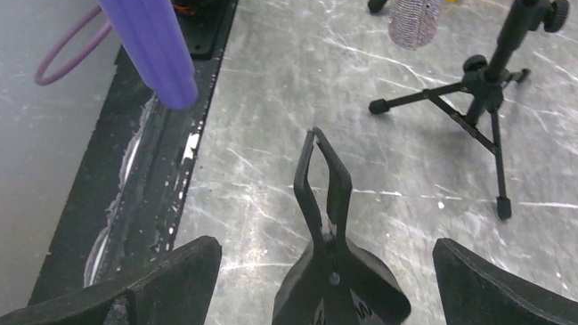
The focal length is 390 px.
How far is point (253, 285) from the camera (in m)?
0.354
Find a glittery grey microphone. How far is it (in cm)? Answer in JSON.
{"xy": [405, 31], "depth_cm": 29.6}
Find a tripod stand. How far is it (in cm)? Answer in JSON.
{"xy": [487, 77], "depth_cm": 32.8}
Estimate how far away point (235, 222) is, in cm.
37.8
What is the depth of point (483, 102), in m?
0.348
